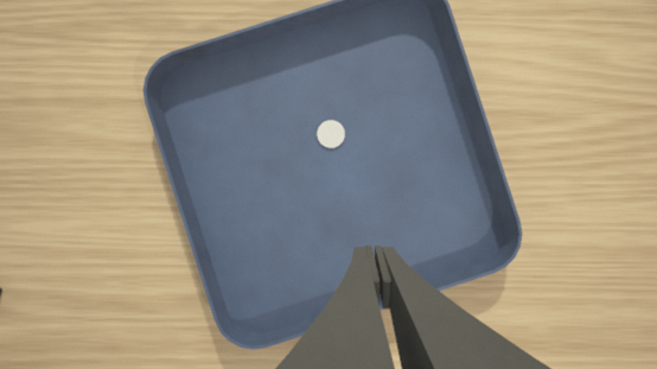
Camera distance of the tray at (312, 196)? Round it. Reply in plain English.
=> Looks like 30 centimetres.
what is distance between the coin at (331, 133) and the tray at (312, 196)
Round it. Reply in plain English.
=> 5 centimetres
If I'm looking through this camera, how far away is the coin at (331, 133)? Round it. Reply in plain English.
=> Maybe 30 centimetres.
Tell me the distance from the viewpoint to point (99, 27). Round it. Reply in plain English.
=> That's 31 centimetres.
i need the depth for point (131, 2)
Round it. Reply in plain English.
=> That's 31 centimetres.
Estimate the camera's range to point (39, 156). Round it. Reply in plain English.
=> Depth: 31 centimetres.
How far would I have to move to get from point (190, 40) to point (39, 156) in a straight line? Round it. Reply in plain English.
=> Looks like 16 centimetres.
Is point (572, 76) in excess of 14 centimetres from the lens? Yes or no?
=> Yes
